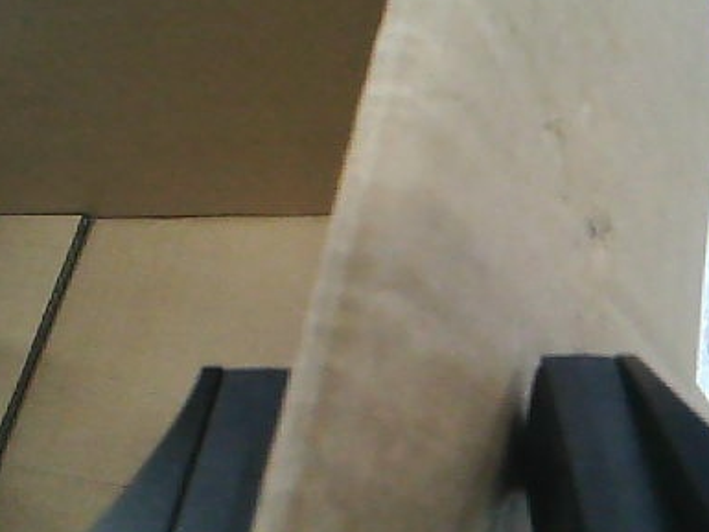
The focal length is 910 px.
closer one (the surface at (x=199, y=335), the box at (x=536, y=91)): the box at (x=536, y=91)
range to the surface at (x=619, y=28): 13.9 centimeters
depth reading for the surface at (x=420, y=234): 8.8 centimeters
